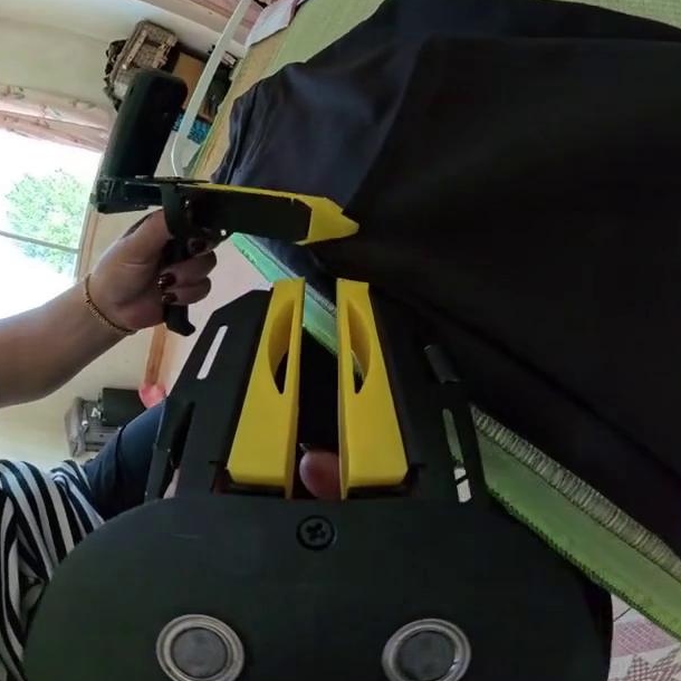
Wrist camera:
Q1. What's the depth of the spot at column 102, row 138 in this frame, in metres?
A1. 1.918 m

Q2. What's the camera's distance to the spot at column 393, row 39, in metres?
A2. 0.225 m

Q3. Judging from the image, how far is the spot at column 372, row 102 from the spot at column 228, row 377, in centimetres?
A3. 29.8 cm

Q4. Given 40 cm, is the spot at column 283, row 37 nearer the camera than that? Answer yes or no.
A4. no

